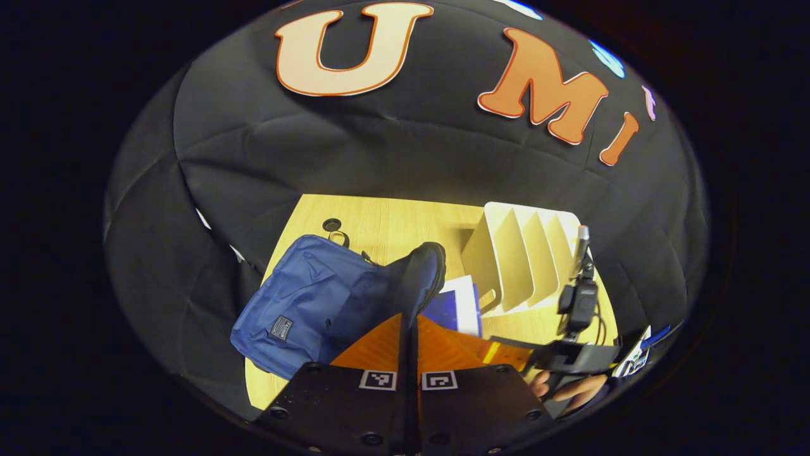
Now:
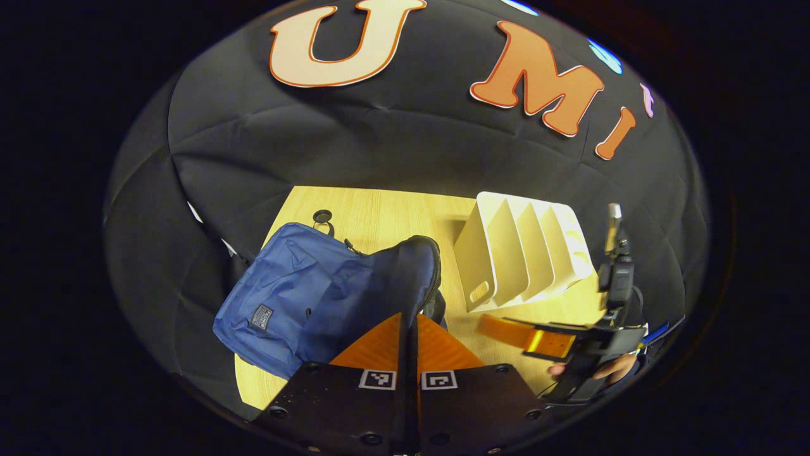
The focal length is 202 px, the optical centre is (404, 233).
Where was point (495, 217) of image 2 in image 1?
[501, 226]
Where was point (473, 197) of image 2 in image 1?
[481, 207]
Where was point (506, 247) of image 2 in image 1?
[512, 255]
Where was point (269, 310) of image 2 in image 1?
[289, 321]
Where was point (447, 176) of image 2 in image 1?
[455, 185]
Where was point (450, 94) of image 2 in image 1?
[458, 104]
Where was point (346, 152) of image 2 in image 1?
[355, 162]
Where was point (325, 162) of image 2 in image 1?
[334, 171]
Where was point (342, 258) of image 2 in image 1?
[359, 270]
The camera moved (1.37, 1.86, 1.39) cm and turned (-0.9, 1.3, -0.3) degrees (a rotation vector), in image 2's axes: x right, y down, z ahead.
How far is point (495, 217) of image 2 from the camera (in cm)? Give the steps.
Same point in image 1: (501, 226)
Lens distortion: too large to triangulate
Estimated depth ≈ 49.5 cm
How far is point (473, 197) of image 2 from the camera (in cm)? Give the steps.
Same point in image 1: (481, 207)
Lens distortion: small
Corrected for the turn = (481, 207) rotated by (0.9, -1.3, 0.3) degrees = (476, 204)
Shift in y = 204 − 197 = 7 px, too small to triangulate
Estimated depth ≈ 67.8 cm
